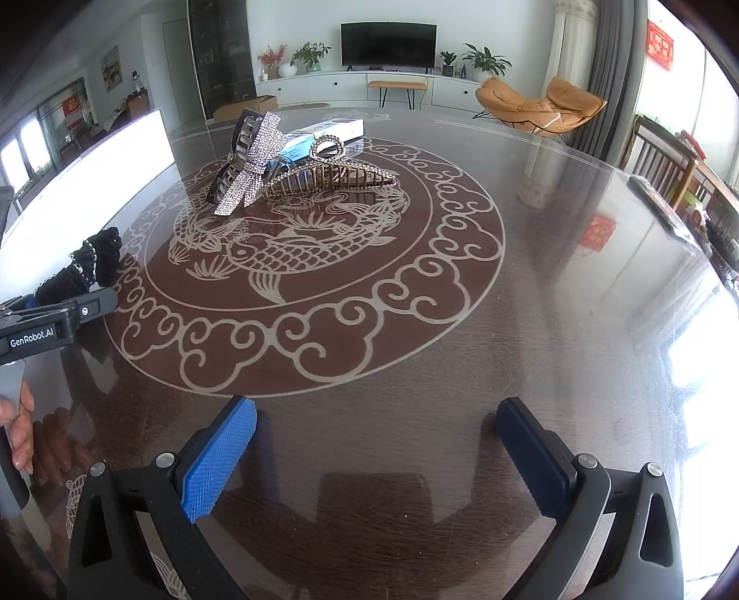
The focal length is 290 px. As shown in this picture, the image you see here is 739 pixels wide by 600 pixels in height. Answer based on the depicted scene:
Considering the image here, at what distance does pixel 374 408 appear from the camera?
114 millimetres

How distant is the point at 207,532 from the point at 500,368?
0.152m

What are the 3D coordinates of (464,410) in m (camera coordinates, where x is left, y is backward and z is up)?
(-0.038, -0.113, -0.040)

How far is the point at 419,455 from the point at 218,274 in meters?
0.154

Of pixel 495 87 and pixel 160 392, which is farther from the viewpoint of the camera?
pixel 495 87

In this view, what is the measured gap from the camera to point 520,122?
1233mm

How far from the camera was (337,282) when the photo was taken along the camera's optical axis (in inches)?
6.11

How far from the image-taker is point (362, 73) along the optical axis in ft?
6.167

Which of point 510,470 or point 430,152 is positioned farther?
point 430,152

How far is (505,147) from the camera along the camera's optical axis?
310 mm

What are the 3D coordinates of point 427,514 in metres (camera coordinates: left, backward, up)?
(-0.020, -0.088, -0.075)

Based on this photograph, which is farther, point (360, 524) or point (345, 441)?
point (345, 441)

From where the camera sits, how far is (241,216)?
19.9 cm

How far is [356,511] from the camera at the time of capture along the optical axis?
89 millimetres

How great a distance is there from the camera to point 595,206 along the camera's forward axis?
0.761 ft

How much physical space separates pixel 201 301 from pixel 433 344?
0.135 meters

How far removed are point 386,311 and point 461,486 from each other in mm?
90

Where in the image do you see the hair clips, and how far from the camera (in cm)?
[258, 156], 17.2 cm
